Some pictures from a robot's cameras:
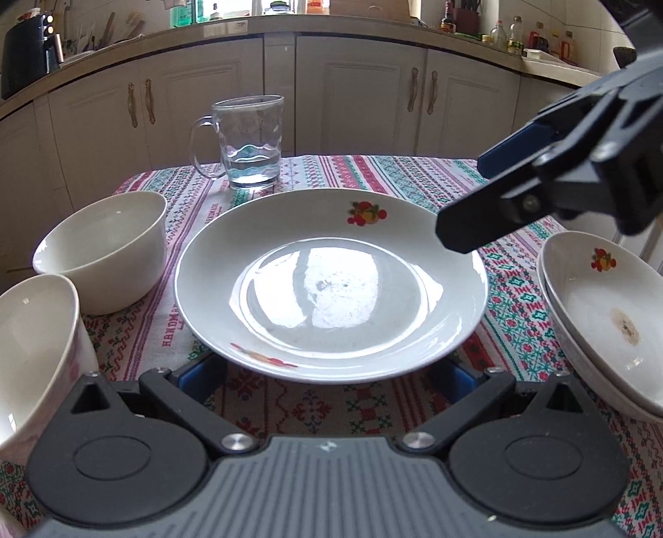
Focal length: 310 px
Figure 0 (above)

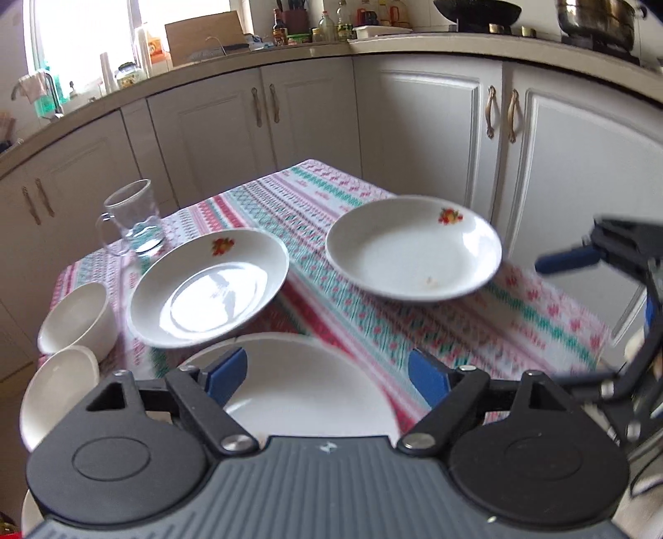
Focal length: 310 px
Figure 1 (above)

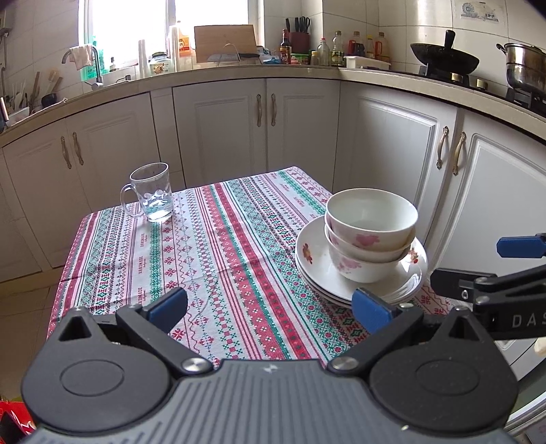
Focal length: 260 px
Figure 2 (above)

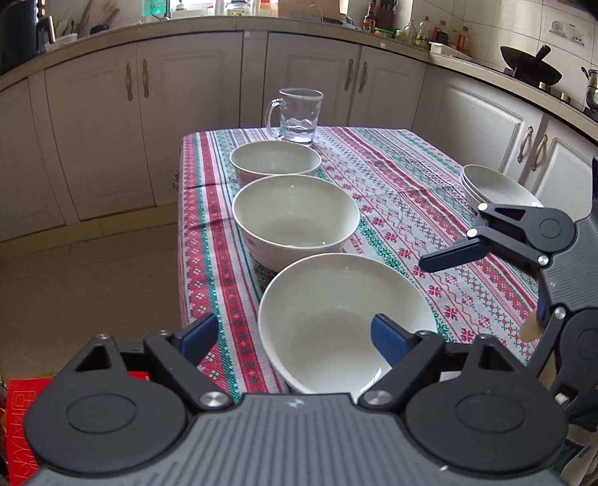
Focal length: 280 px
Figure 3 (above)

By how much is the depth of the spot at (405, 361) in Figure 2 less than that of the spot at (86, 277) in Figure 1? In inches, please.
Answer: 13.5 inches.
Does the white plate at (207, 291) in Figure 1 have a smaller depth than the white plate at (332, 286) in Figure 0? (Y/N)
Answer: N.
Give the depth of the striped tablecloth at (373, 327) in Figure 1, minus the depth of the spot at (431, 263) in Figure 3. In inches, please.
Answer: 2.8 inches.
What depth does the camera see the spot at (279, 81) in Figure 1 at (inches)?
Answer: About 34.6 inches.
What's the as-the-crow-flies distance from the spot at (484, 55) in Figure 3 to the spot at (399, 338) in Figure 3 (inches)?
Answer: About 71.2 inches.
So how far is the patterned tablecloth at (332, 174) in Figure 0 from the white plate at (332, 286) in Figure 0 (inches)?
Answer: About 8.3 inches.
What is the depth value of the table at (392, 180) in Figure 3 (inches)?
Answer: About 16.6 inches.
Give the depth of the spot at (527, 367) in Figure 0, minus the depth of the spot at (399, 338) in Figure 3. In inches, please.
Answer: 1.7 inches.
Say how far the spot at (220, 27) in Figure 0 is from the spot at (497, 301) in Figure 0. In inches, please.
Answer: About 33.8 inches.
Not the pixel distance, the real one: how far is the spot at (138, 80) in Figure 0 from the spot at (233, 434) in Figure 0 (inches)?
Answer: About 38.5 inches.
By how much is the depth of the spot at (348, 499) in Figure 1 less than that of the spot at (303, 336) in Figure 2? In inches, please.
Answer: 8.9 inches.
